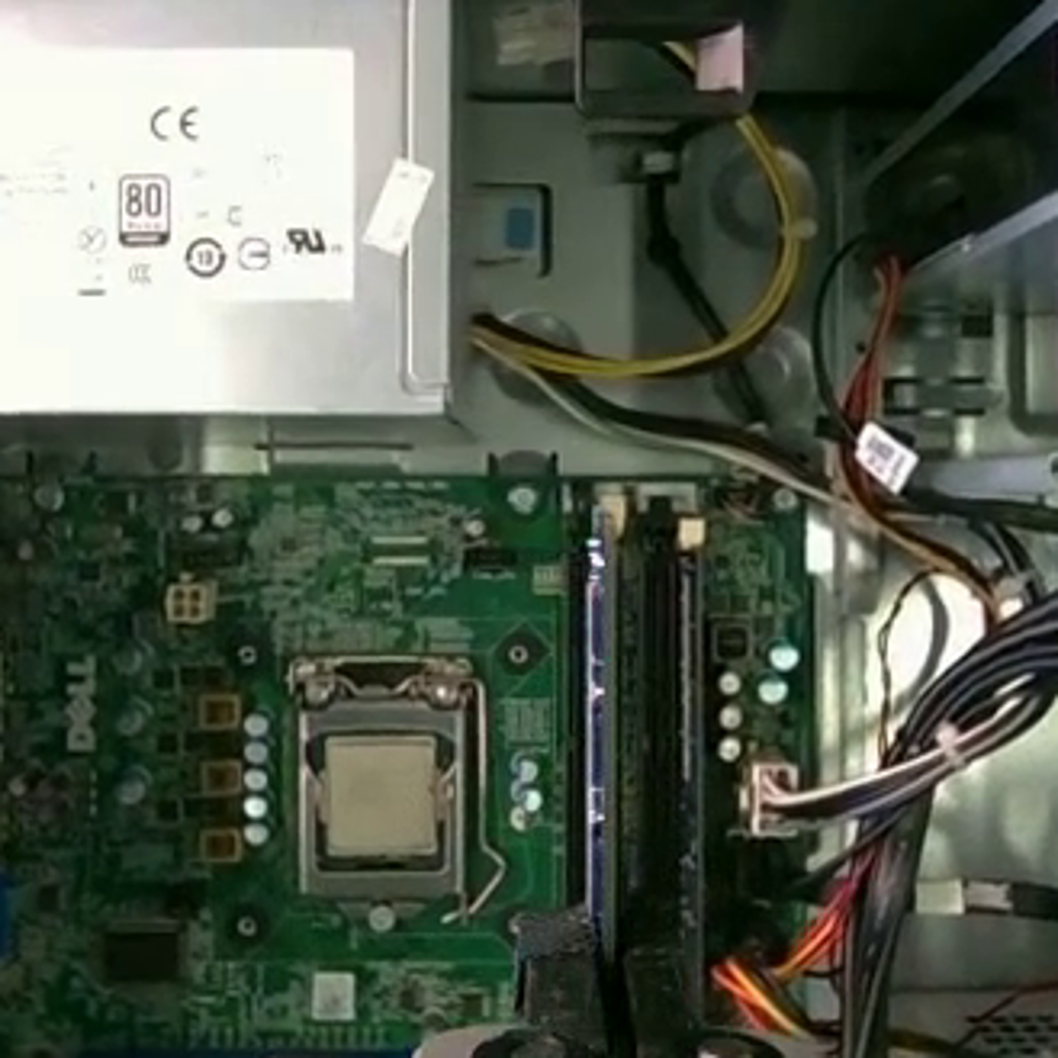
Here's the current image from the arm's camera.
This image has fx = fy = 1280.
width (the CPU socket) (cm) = 4.4
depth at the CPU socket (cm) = 34.8
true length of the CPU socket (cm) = 6.4
